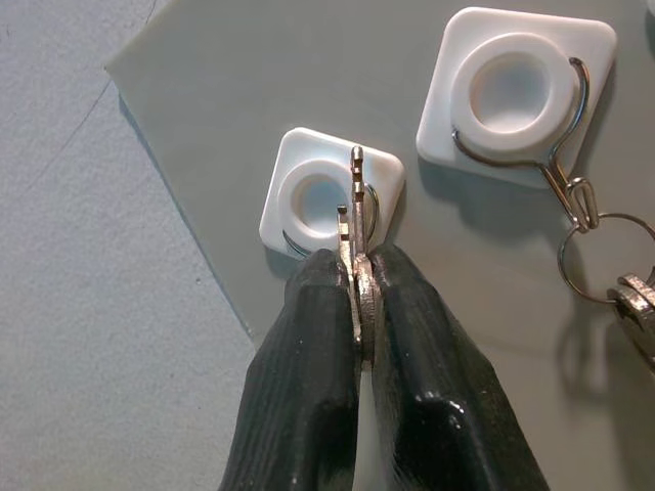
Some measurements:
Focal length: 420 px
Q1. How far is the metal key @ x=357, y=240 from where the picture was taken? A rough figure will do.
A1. Looks like 0.11m.

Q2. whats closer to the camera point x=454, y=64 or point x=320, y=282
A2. Point x=320, y=282 is nearer the lens.

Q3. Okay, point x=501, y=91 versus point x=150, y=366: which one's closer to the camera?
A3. point x=501, y=91

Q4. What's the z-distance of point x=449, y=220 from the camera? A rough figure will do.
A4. 0.11m or so.

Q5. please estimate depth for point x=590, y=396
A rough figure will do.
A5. Looks like 0.11m.

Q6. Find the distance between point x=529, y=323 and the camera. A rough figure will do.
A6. It's roughly 0.11m from the lens.

